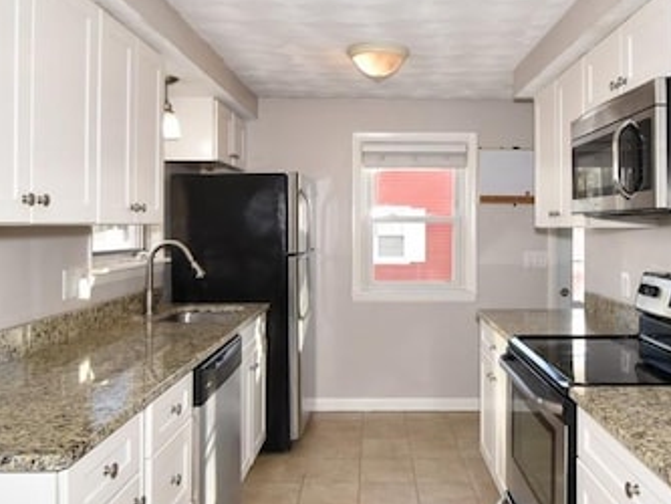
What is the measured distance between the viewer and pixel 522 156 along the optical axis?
457 centimetres

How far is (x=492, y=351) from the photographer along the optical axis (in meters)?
3.09

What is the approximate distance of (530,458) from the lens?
2244 mm

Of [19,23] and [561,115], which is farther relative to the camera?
[561,115]

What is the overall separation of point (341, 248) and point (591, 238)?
6.06 ft

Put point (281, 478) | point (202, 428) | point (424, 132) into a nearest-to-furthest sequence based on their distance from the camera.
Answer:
point (202, 428) < point (281, 478) < point (424, 132)

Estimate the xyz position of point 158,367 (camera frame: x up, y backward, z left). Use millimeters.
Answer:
(-376, -2176, 573)

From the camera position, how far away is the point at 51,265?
2580 mm

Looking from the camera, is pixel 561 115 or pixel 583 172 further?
pixel 561 115

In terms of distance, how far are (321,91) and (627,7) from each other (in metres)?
2.53

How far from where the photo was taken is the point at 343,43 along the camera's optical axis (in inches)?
124

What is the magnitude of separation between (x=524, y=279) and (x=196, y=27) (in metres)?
2.88

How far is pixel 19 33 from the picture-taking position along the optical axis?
171 centimetres

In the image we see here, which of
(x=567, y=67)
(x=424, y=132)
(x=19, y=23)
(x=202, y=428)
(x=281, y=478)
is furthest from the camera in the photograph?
(x=424, y=132)

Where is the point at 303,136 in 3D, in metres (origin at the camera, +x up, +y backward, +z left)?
(0.85, -4.66, 0.22)

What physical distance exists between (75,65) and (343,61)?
178 centimetres

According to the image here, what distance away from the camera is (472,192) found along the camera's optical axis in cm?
463

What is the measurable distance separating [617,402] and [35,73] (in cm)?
180

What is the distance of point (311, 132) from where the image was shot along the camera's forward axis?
4.65 metres

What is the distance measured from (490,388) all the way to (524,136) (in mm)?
2164

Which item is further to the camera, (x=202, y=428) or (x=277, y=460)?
(x=277, y=460)

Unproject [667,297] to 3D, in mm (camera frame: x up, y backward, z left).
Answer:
(-165, -2278, -1227)

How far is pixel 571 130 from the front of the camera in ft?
9.19
